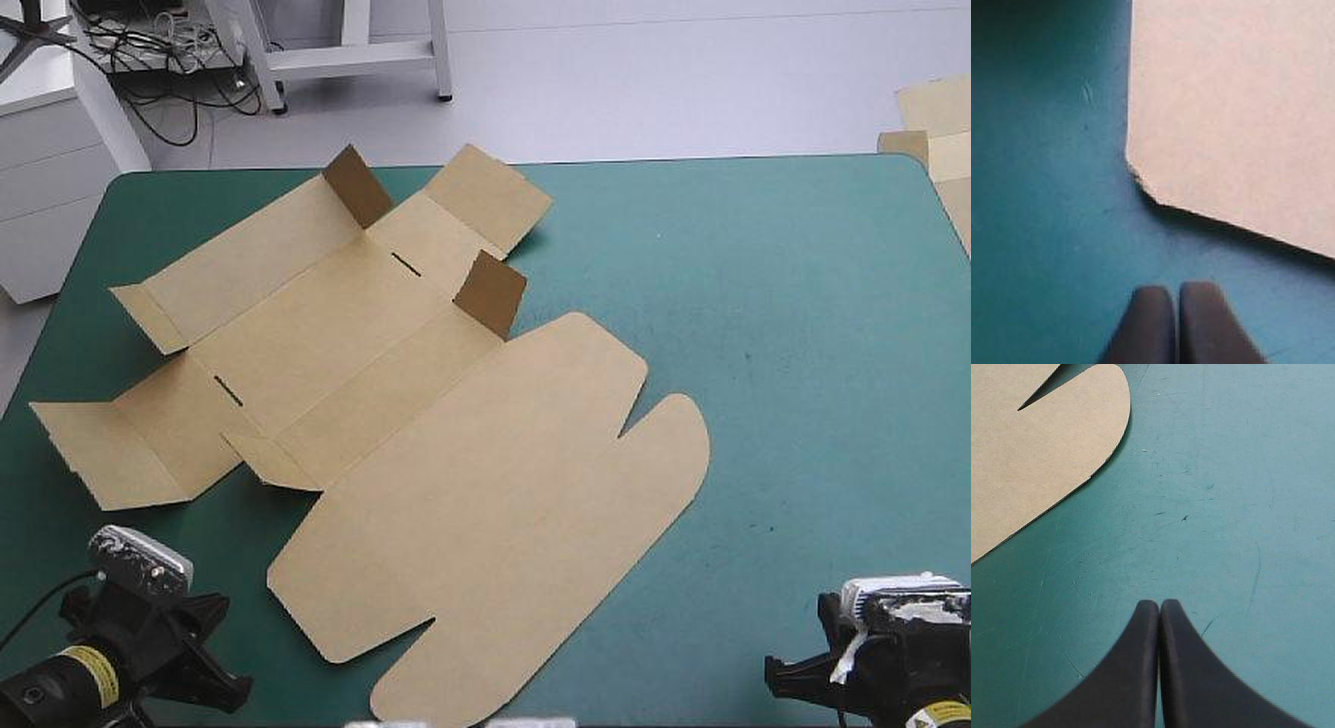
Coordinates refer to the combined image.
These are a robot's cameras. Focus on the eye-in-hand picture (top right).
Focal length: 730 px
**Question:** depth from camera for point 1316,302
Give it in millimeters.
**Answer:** approx. 217 mm

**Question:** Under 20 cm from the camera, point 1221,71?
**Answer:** no

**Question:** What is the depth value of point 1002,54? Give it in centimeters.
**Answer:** approx. 24.1 cm

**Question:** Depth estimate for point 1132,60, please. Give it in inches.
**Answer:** approx. 9.4 in

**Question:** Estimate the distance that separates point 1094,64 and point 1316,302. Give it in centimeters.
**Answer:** approx. 10.3 cm

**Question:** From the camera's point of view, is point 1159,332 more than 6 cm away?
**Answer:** yes

